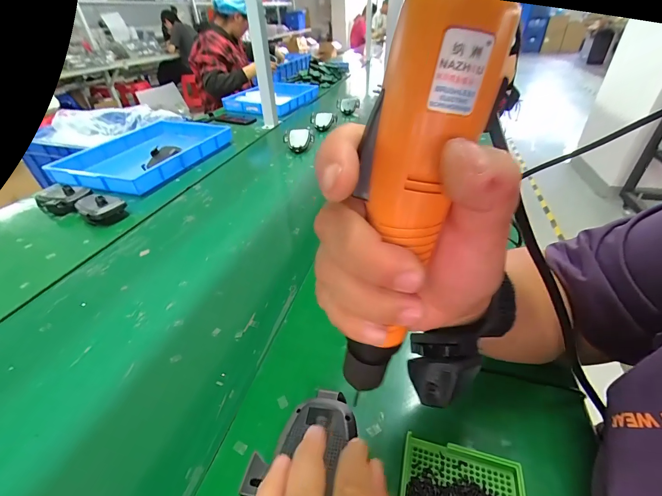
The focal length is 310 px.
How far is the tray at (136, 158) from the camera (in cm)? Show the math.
Opposite edges: (74, 185), (229, 127)
Real size ≈ 46.2 cm
Size in pixels = sqrt((229 - 74)^2 + (185 - 127)^2) = 165 px
Depth = focal length * real size / size in pixels = 310 * 46.2 / 165 = 86.8 cm
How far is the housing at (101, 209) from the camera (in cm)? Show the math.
Opposite edges: (75, 208), (128, 212)
Real size ≈ 10.7 cm
Size in pixels = sqrt((128 - 75)^2 + (212 - 208)^2) = 53 px
Depth = focal length * real size / size in pixels = 310 * 10.7 / 53 = 62.6 cm
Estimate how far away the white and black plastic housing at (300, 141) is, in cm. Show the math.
Opposite edges: (283, 138), (314, 138)
Real size ≈ 9.1 cm
Size in pixels = 314 - 283 = 31 px
Depth = focal length * real size / size in pixels = 310 * 9.1 / 31 = 91.0 cm
